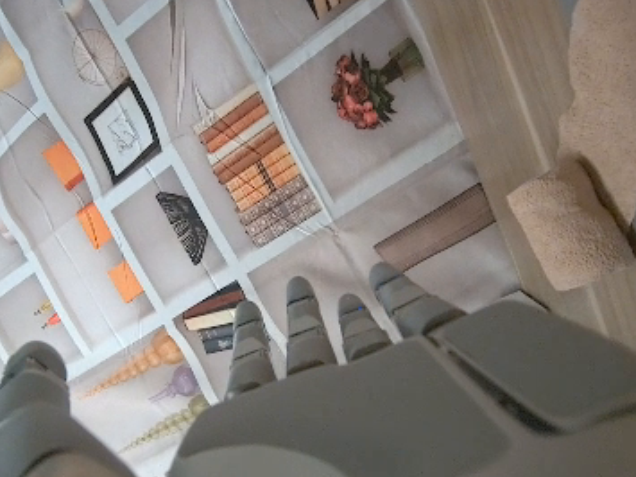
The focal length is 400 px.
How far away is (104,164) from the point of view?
565 millimetres

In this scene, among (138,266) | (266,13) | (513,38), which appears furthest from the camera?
(138,266)

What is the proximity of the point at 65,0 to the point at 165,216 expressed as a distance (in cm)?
30.5

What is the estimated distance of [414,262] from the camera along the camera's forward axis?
0.58 meters

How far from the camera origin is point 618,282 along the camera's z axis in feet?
1.18

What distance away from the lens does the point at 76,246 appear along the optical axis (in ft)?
1.91

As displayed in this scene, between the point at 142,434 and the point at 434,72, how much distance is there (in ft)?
2.17

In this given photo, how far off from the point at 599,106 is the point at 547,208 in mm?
65

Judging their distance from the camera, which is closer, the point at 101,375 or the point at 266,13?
the point at 266,13

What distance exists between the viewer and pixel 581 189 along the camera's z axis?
1.054 ft

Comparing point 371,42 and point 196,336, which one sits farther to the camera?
point 196,336

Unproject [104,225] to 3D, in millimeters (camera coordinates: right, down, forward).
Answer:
(-334, -20, 576)

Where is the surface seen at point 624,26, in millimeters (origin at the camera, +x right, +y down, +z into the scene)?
(153, -99, 248)

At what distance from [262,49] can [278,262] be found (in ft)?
0.87

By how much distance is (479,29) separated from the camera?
0.40m

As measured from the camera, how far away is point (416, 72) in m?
0.55

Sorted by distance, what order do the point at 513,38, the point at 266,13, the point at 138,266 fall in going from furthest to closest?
1. the point at 138,266
2. the point at 266,13
3. the point at 513,38

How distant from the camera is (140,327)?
23.42 inches

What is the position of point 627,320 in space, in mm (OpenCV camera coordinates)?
(241, 62, 371)

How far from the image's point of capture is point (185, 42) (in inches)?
21.41

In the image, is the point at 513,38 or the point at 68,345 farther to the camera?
the point at 68,345

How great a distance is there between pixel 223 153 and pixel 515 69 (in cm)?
34.6

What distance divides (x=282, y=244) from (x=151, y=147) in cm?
23.2
